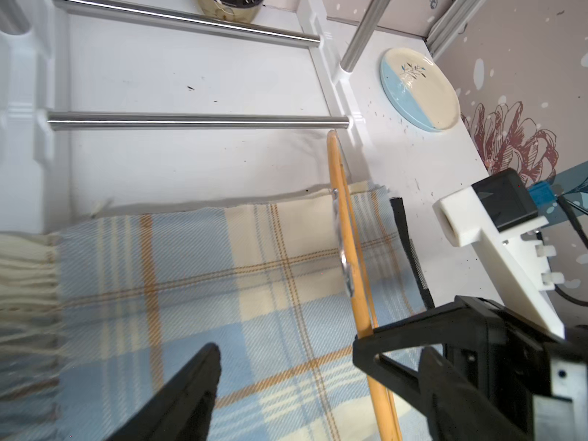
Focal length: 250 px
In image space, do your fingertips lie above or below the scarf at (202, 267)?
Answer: below
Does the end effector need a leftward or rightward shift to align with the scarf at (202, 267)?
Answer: left
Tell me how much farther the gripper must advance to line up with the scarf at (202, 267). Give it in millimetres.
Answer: approx. 134 millimetres
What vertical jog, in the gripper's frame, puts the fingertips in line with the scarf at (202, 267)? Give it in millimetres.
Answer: down: 65 millimetres
